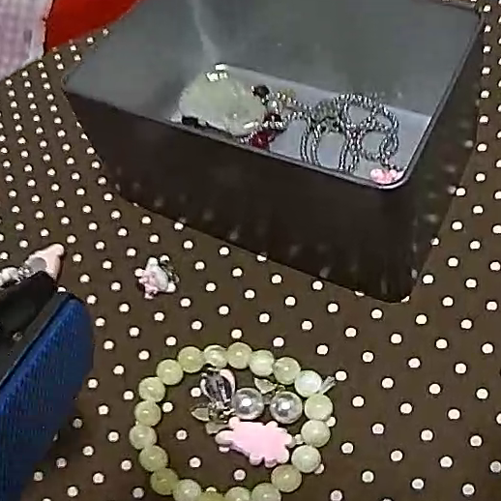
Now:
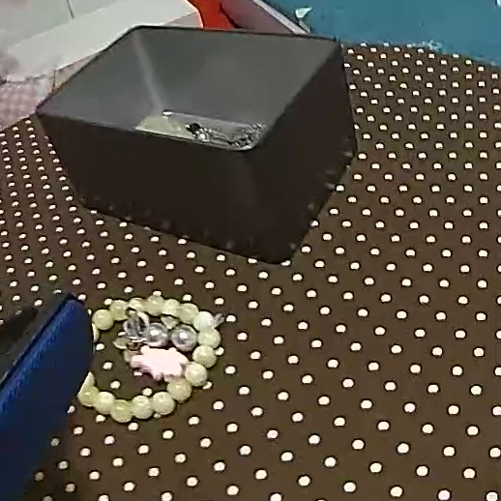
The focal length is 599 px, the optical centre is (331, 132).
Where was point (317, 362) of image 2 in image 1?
[451, 439]
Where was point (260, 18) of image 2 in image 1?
out of view
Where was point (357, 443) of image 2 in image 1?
out of view
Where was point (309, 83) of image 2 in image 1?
[451, 77]
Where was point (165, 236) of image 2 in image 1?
[234, 247]
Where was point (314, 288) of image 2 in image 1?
[438, 336]
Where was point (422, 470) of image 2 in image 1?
out of view
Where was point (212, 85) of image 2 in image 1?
[285, 41]
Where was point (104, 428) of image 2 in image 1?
out of view
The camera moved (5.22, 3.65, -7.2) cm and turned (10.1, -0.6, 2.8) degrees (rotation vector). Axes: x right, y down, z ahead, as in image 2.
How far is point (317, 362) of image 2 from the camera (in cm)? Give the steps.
Same point in image 1: (451, 439)
Lens distortion: too large to triangulate
Estimated depth ≈ 22.7 cm
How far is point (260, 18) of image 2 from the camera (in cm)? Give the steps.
Same point in image 1: out of view, so can't triangulate
Estimated depth ≈ 132.3 cm
